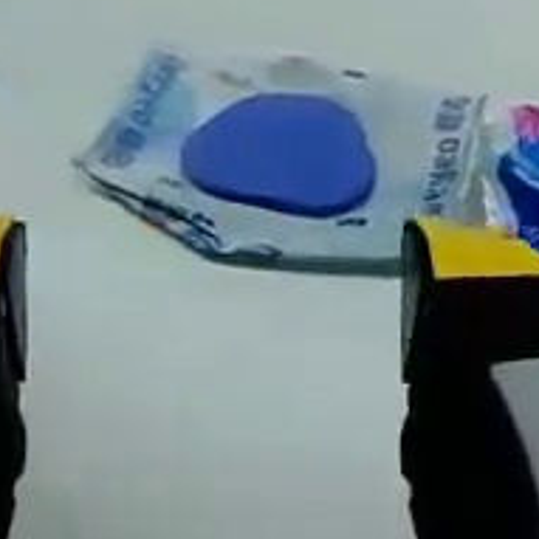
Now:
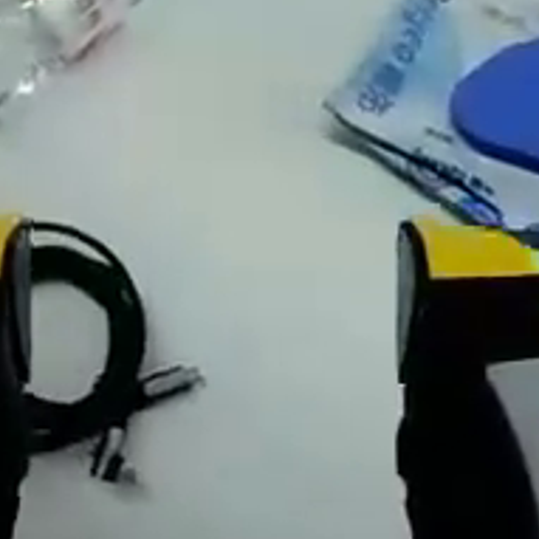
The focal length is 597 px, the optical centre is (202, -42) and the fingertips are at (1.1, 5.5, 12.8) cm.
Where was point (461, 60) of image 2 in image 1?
[193, 118]
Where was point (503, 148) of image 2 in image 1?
[224, 188]
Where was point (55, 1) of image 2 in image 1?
out of view
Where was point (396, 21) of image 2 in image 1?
[135, 92]
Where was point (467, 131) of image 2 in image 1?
[193, 176]
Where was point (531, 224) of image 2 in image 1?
[240, 247]
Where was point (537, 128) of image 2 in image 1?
[253, 169]
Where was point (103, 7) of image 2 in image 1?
out of view
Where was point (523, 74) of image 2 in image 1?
[245, 126]
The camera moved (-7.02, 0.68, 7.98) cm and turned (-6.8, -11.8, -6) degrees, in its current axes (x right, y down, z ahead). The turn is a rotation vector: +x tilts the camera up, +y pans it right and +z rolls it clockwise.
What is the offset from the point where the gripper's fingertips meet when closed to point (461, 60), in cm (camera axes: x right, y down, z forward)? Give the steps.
Match in image 1: (193, 118)
Lens distortion: too large to triangulate
Depth ≈ 27.6 cm
Right of the camera ≈ 13.0 cm
Down from the camera ≈ 5.1 cm
Offset = (right, down, depth) − fingertips = (13.0, 5.1, 27.6) − (1.1, 5.5, 12.8) = (11.9, -0.4, 14.8) cm
Between the fingers? no
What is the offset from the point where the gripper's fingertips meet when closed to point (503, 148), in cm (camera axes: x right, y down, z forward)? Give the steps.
Match in image 1: (224, 188)
Lens distortion: too large to triangulate
Depth ≈ 22.9 cm
Right of the camera ≈ 13.3 cm
Down from the camera ≈ 8.4 cm
Offset = (right, down, depth) − fingertips = (13.3, 8.4, 22.9) − (1.1, 5.5, 12.8) = (12.2, 2.9, 10.1) cm
Between the fingers? no
